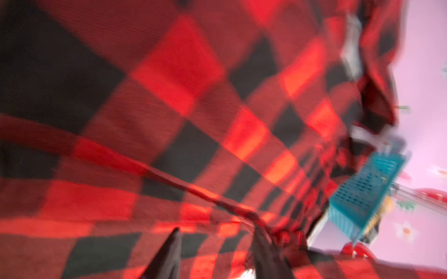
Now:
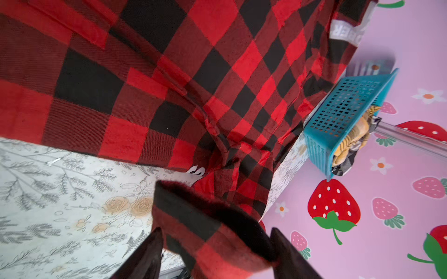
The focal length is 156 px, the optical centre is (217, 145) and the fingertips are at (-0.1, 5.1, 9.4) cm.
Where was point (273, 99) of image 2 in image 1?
[304, 190]
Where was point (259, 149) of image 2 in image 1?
[294, 232]
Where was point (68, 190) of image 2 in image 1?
out of view
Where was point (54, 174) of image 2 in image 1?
out of view
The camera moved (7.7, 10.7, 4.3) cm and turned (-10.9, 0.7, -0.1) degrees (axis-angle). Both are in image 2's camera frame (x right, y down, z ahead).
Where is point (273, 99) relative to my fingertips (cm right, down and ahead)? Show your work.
Match in image 1: (304, 190)
Lens distortion: small, but non-square pixels can throw off triangulation
Depth ≈ 29.6 cm
Right of the camera ≈ 10.7 cm
Down from the camera ≈ -8.2 cm
Offset = (right, down, depth) - fingertips = (10.7, -8.2, 29.6) - (-0.1, 5.1, 9.4) = (10.8, -13.3, 20.2) cm
Between the fingers? no
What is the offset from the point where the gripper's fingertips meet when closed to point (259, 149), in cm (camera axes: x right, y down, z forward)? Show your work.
Match in image 1: (294, 232)
Lens distortion: small, but non-square pixels can throw off triangulation
Depth ≈ 33.2 cm
Right of the camera = (x - centre x) × depth / focal length = (259 - 217) × 33.2 / 156 = 8.9 cm
Down from the camera = (y - centre y) × depth / focal length = (149 - 145) × 33.2 / 156 = 0.9 cm
Offset = (right, down, depth) - fingertips = (8.9, 0.9, 33.2) - (-0.1, 5.1, 9.4) = (9.0, -4.2, 23.8) cm
Between the fingers? no
